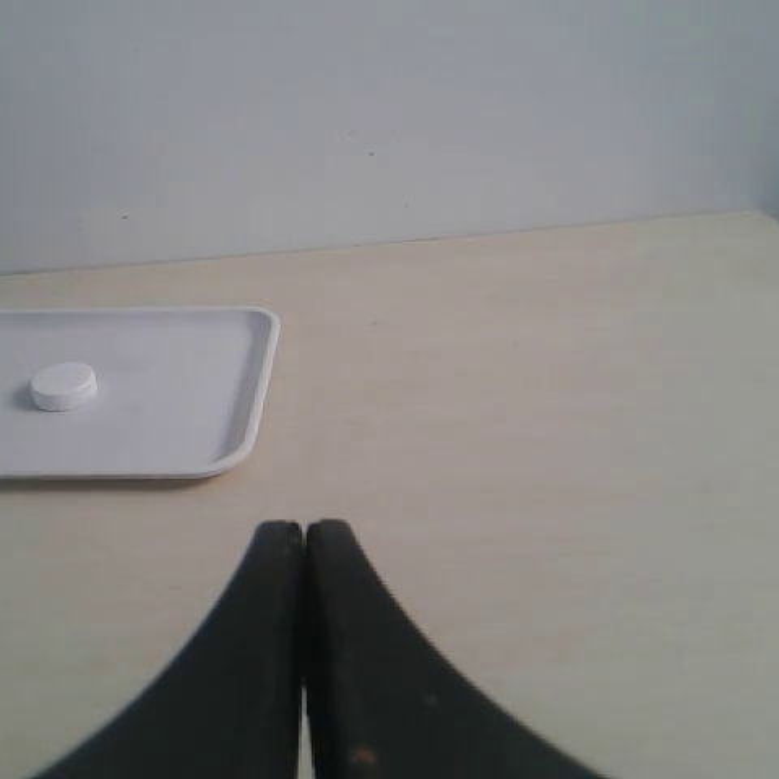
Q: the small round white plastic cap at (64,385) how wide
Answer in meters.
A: That'd be about 0.042 m.
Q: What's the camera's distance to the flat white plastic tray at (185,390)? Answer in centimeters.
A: About 51.4 cm from the camera.
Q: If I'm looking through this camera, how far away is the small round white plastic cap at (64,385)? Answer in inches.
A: Looks like 20.1 in.
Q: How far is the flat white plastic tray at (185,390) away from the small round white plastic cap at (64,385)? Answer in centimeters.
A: It's about 7.7 cm.
